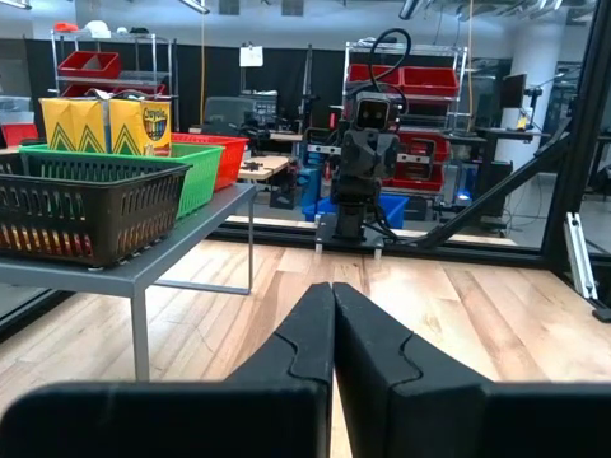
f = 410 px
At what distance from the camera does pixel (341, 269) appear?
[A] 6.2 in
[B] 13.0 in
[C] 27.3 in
[C] 27.3 in

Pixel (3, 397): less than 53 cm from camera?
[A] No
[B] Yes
[B] Yes

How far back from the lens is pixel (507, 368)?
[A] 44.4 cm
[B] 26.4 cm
[A] 44.4 cm

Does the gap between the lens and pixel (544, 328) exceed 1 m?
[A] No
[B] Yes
[A] No

